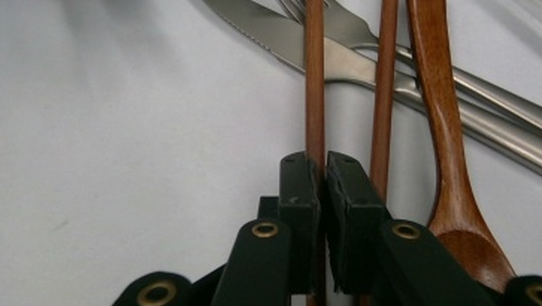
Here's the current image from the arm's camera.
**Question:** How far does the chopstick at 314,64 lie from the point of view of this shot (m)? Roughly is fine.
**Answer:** 0.11 meters.

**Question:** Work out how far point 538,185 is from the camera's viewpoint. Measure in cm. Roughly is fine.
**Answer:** 11 centimeters.

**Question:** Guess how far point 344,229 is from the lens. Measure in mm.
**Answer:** 72 millimeters.

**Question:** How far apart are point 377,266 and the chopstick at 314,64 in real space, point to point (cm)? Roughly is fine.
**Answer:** 7 centimeters.

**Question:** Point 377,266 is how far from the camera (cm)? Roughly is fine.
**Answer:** 7 centimeters.

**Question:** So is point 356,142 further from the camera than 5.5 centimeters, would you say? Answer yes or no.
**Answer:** Yes.

